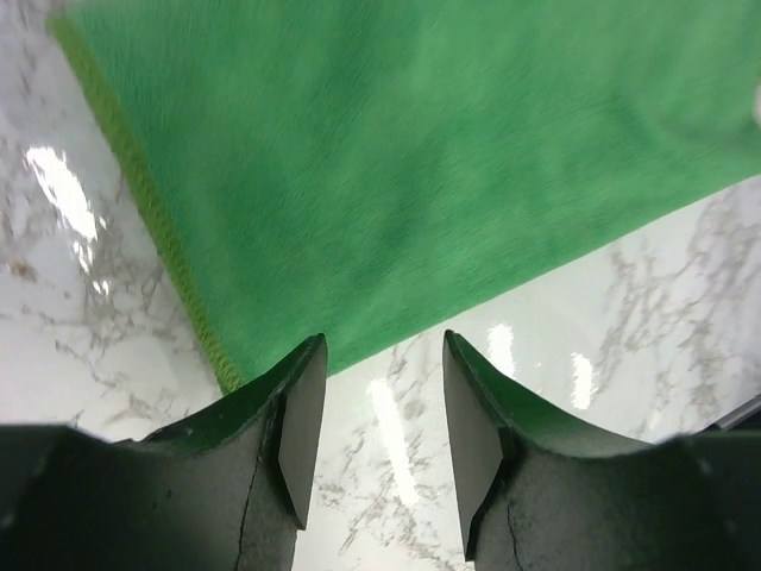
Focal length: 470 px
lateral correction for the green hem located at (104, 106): left
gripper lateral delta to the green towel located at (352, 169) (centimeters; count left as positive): 1.1
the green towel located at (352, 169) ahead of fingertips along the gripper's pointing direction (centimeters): 6.2
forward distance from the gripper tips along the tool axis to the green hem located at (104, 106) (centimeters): 5.0
